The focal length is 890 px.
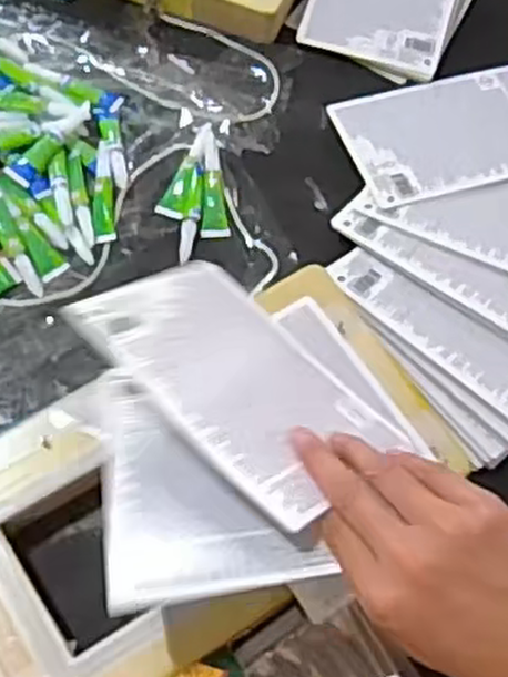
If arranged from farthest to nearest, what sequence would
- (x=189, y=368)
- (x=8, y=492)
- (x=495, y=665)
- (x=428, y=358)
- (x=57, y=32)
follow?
(x=57, y=32) → (x=428, y=358) → (x=8, y=492) → (x=189, y=368) → (x=495, y=665)

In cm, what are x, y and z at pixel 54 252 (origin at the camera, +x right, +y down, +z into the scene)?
(-14.0, -6.1, 61.5)

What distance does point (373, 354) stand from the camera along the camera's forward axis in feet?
1.86

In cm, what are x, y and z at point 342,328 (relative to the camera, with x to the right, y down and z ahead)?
(5.7, -0.7, 57.5)

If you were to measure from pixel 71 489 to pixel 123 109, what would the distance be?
0.30 meters

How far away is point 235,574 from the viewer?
1.400 ft

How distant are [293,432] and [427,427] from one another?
124mm

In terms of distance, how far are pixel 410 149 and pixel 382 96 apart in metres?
0.06

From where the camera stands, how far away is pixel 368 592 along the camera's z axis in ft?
1.29

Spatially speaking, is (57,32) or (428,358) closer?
(428,358)

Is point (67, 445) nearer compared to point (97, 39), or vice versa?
point (67, 445)

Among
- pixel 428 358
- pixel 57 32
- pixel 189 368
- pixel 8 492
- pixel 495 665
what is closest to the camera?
pixel 495 665

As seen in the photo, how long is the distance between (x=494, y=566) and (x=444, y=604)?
2.7 cm

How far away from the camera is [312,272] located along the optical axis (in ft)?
1.96

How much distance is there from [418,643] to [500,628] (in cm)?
3.4

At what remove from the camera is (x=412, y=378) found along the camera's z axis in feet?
1.86

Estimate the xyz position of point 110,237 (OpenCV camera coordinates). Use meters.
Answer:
(-0.102, -0.072, 0.624)

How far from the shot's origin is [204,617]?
0.50m

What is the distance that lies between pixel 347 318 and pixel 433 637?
0.24 meters

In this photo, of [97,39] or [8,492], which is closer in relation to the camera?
[8,492]

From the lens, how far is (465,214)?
628mm

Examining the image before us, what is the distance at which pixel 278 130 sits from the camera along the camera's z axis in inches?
26.71

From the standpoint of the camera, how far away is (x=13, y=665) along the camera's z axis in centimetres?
48.2
